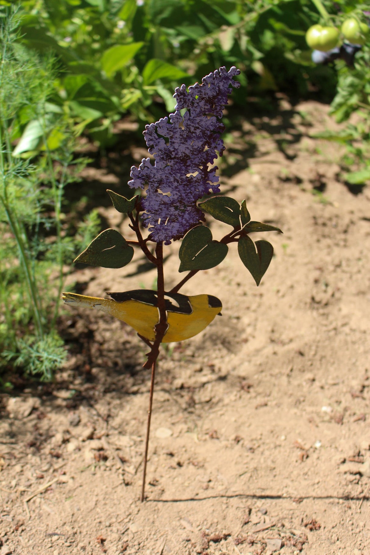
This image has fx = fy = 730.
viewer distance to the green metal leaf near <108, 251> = 65.6 cm
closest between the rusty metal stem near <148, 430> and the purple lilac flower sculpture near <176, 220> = the purple lilac flower sculpture
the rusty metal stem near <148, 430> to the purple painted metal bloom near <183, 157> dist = 29.5 cm
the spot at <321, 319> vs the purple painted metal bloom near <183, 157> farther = the spot at <321, 319>
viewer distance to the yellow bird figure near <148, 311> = 71.0 cm
